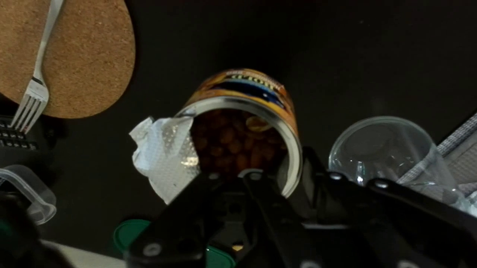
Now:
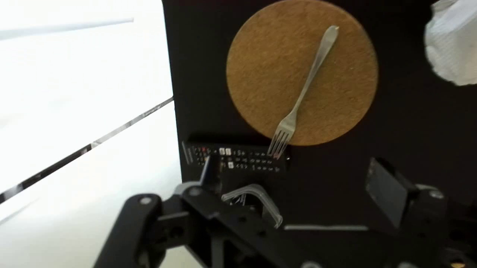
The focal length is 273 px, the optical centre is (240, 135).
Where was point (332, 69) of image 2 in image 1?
[78, 21]
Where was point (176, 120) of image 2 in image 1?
out of view
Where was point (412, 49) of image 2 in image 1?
[163, 10]
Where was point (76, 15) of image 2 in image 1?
out of view
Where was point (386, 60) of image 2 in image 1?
[139, 19]
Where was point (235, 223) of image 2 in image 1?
on the gripper
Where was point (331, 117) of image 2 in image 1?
[89, 84]
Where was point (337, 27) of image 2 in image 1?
out of view
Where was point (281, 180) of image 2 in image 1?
[51, 161]
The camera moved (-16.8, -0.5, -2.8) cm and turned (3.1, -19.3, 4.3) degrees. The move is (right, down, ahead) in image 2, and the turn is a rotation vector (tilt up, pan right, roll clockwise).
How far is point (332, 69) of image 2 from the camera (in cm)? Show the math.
Same point in image 1: (78, 21)
Lens distortion: small
Corrected for the turn = (78, 21) rotated by (-3.1, 19.3, -4.3) degrees = (181, 58)
Shift in x = 181 - 332 = -151 px
Pixels from centre = 181 - 240 = -59 px
Depth = (focal length · move right - pixels from centre · move ahead) / shift = (273 · (-16.8) - (-59) · (-2.8)) / (-151) = (-4586.4 - 165.2) / (-151) = -4751.6 / (-151) = 31.5 cm
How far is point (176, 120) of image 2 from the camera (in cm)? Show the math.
Same point in image 1: out of view, so can't triangulate
Depth ≈ 44.0 cm
